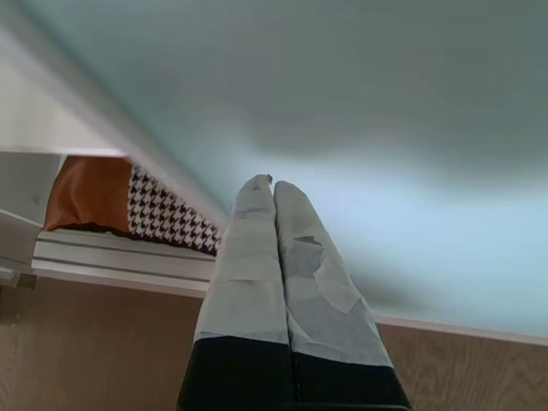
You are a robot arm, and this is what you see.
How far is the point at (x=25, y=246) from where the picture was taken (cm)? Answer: About 88.6 centimeters.
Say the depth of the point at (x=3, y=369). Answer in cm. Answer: About 92.1 centimeters.
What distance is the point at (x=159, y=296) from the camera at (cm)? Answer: About 91.6 centimeters.
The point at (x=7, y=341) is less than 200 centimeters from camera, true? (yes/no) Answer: Yes.
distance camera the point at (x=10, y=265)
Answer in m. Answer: About 0.853 meters.
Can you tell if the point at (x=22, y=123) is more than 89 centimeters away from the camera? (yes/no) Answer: No.
